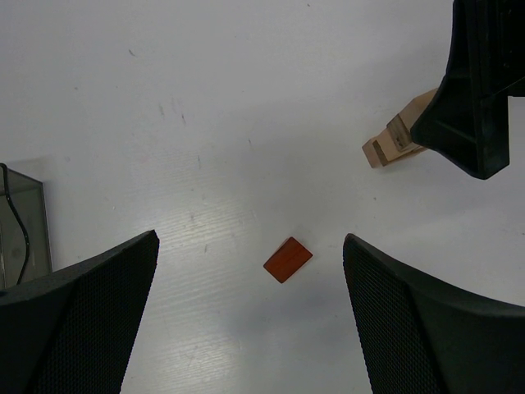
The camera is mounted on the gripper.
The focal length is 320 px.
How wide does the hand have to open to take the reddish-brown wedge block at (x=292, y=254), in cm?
3.0 cm

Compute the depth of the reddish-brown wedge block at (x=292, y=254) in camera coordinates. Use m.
0.338 m

